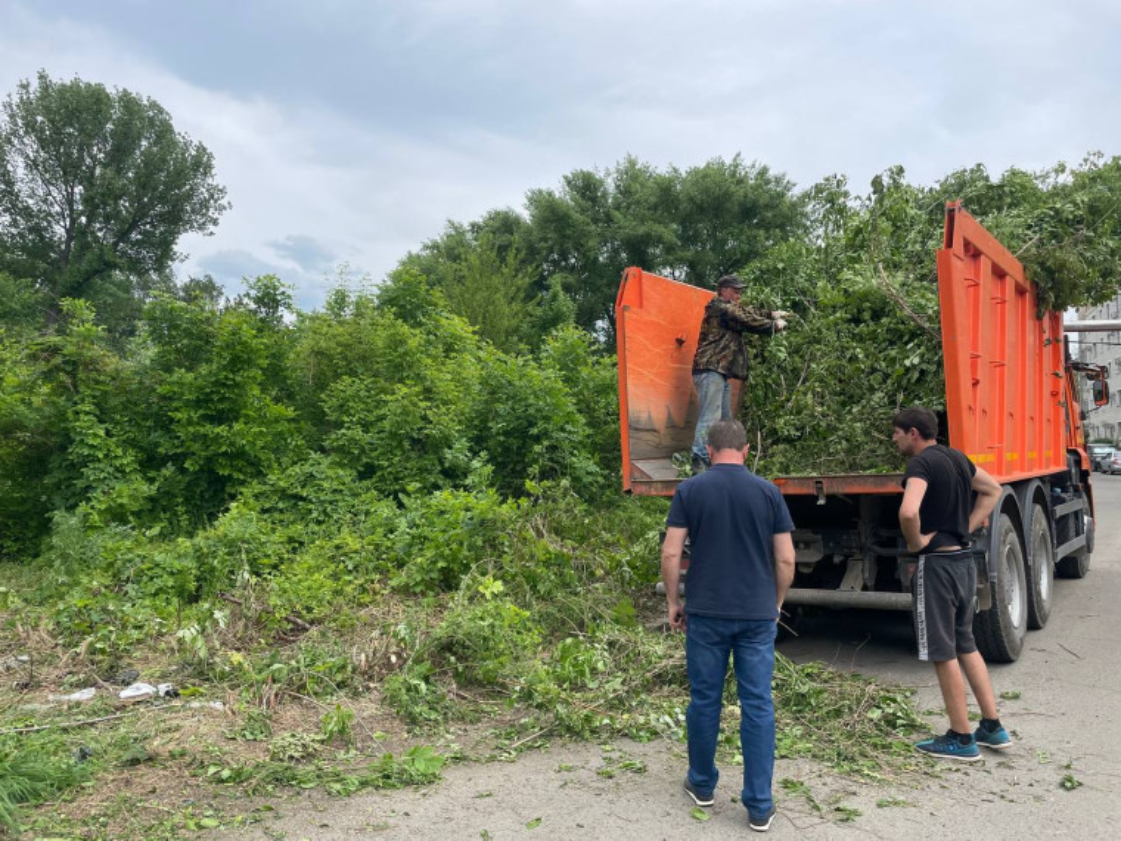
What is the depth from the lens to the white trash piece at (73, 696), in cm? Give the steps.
Edge pixels: (51, 701), (96, 691)
Physical size across the view ≈ 26.5 cm
Size in the image = sqrt((96 - 51)^2 + (701 - 691)^2) = 46 px
Focal length ≈ 900 px
Distance = focal length * physical size / size in the image = 900 * 26.5 / 46 = 518.5 cm
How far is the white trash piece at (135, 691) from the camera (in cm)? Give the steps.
Edge pixels: (118, 694), (156, 688)
Physical size across the view ≈ 22.1 cm
Size in the image = sqrt((156 - 118)^2 + (694 - 688)^2) = 38 px
Distance = focal length * physical size / size in the image = 900 * 22.1 / 38 = 523.4 cm
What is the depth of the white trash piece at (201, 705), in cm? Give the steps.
Edge pixels: (183, 704), (224, 707)
Physical size across the view ≈ 22.3 cm
Size in the image = sqrt((224 - 183)^2 + (707 - 704)^2) = 41 px
Distance = focal length * physical size / size in the image = 900 * 22.3 / 41 = 489.5 cm
